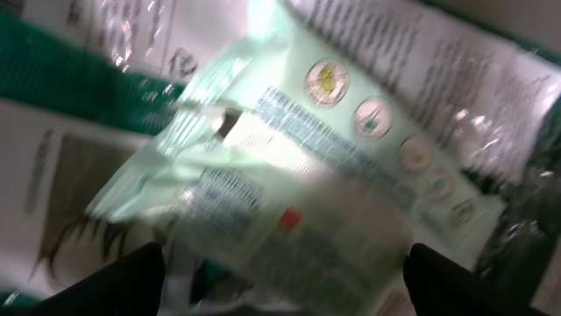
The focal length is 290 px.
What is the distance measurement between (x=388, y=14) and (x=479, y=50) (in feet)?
0.14

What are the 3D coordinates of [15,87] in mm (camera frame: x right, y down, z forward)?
(-68, -18, 72)

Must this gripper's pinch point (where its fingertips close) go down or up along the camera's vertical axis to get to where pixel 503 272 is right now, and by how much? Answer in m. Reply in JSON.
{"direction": "down", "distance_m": 0.023}

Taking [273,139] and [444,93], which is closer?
[273,139]

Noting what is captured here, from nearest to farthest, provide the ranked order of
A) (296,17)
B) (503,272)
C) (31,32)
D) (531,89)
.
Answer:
(31,32)
(296,17)
(531,89)
(503,272)

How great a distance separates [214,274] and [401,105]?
0.09 metres

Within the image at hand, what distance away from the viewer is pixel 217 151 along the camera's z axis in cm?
8.7

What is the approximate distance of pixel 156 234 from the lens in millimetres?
92

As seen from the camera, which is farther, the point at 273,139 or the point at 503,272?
the point at 503,272

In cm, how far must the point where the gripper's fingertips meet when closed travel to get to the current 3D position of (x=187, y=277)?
3.4

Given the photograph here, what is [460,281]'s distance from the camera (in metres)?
0.07

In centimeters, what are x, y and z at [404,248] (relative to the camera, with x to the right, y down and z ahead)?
(4.3, 3.2, 9.9)

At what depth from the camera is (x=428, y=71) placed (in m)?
0.11

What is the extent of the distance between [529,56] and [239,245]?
13.6 cm

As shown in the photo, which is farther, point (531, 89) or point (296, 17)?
point (531, 89)

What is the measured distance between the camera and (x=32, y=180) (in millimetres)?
72

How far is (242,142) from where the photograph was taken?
88 mm

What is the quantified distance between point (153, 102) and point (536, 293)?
201 millimetres

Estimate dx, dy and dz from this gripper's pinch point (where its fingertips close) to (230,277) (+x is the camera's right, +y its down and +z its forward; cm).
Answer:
(-1.8, 1.0, 0.8)

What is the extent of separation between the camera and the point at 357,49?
102 mm

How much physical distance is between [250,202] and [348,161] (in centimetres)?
3.4

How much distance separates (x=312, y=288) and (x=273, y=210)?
0.099 feet

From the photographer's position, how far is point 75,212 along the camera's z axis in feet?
0.26

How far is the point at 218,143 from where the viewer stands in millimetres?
88

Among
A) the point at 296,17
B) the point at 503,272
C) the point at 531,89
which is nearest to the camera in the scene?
the point at 296,17

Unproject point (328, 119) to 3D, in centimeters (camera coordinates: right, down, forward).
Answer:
(1.4, -1.2, 9.1)

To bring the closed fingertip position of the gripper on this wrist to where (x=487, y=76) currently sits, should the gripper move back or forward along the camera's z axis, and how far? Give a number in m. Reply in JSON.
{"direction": "forward", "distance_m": 0.018}
